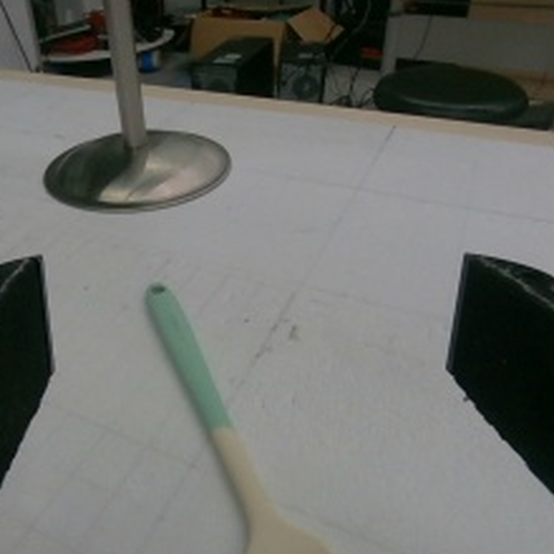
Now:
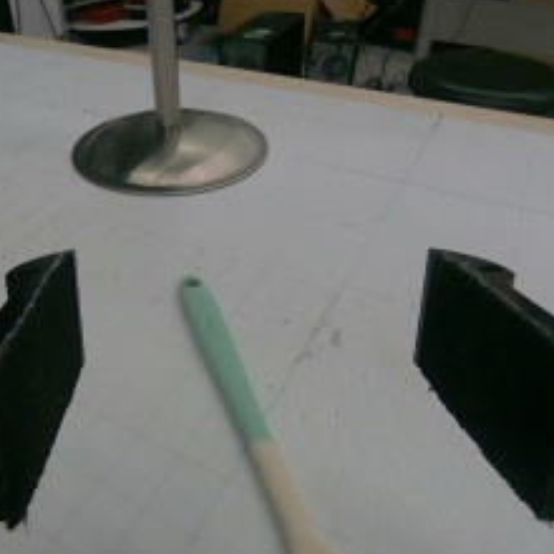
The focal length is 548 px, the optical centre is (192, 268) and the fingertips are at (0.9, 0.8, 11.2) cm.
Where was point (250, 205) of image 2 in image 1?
[214, 216]
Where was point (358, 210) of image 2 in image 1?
[316, 216]
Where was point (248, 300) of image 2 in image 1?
[211, 303]
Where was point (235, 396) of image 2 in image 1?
[199, 390]
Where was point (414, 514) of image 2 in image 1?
[363, 485]
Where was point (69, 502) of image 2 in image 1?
[43, 493]
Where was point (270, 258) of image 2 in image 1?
[233, 263]
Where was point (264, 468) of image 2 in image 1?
[225, 452]
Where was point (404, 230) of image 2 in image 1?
[359, 232]
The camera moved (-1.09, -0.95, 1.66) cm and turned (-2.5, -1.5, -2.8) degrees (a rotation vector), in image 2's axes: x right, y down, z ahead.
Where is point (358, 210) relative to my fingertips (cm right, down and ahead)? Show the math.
Match in image 1: (316, 216)
Lens distortion: small, but the parallax is too slight for a reliable depth
Estimated depth ~ 33.6 cm
Right of the camera = (x - centre x) * depth / focal length = (358 - 192) * 33.6 / 548 = 10.2 cm
Down from the camera = (y - centre y) * depth / focal length = (210 - 268) * 33.6 / 548 = -3.6 cm
From the fingertips = (right, down, depth) - fingertips = (10.2, -3.6, 33.6) - (0.9, 0.8, 11.2) = (9.3, -4.4, 22.4) cm
Is that point where the fingertips would close? no
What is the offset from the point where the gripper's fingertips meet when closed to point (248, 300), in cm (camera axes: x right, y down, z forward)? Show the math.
Match in image 1: (211, 303)
Lens distortion: small
Corrected for the turn = (211, 303) rotated by (2.5, 1.5, 2.8) degrees = (224, 280)
Parallax in x = 224 - 248 = -24 px
Pixels from centre = 224 - 192 = 32 px
Depth = (focal length * move right - pixels from centre * move ahead) / parallax = (548 * (-1.09) - 32 * 1.66) / (-24) = (-597.32 - 53.12) / (-24) = -650.44 / (-24) = 27.1 cm
Right of the camera = (x - centre x) * depth / focal length = (248 - 192) * 27.1 / 548 = 2.8 cm
Down from the camera = (y - centre y) * depth / focal length = (300 - 268) * 27.1 / 548 = 1.6 cm
From the fingertips = (right, down, depth) - fingertips = (2.8, 1.6, 27.1) - (0.9, 0.8, 11.2) = (1.9, 0.8, 15.9) cm
Is that point where the fingertips would close? no
